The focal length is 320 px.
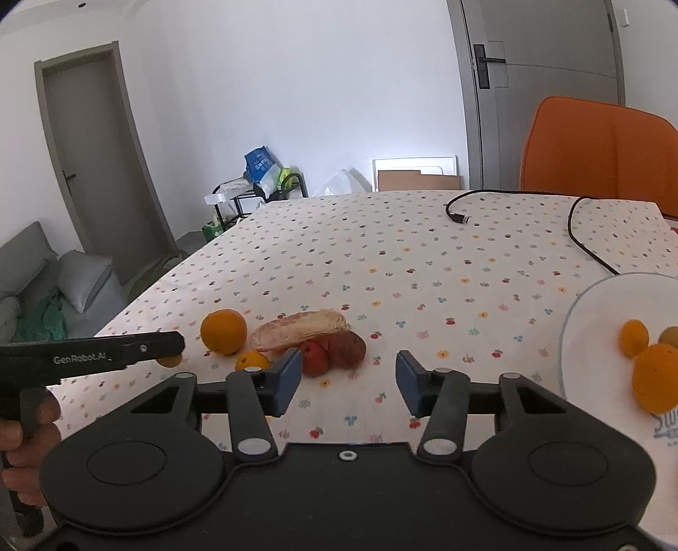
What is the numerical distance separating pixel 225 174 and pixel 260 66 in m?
0.85

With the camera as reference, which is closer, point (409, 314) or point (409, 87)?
point (409, 314)

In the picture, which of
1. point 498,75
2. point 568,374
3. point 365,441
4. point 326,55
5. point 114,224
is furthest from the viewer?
point 114,224

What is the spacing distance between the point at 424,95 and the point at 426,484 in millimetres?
1677

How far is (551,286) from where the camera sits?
23.2 cm

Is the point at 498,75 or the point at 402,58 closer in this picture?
the point at 498,75

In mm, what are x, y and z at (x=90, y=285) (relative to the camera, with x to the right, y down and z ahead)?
(-1225, 23, 1135)

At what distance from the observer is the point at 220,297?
0.32 m

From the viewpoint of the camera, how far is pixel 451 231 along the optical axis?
34.4 centimetres

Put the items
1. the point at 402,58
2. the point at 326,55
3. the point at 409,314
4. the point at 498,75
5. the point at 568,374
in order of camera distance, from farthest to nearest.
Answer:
1. the point at 326,55
2. the point at 402,58
3. the point at 498,75
4. the point at 409,314
5. the point at 568,374

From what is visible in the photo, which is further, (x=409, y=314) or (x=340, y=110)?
(x=340, y=110)

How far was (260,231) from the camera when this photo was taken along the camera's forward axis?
1.495ft

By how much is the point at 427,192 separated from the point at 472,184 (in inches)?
48.26

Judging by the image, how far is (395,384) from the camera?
18.9 cm

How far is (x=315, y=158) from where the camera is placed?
5.889 feet

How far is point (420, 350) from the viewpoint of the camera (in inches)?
8.20

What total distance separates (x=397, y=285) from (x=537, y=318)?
4.84 inches

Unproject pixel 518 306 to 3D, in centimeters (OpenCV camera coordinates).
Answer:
(13.2, 2.0, 22.1)

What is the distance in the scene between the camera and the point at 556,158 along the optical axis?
0.47 metres

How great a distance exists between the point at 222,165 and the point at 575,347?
92.70 inches

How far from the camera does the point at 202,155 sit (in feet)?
6.77

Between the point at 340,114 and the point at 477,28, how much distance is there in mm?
886

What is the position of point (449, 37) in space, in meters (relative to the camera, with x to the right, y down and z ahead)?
(0.486, -1.175, 1.138)
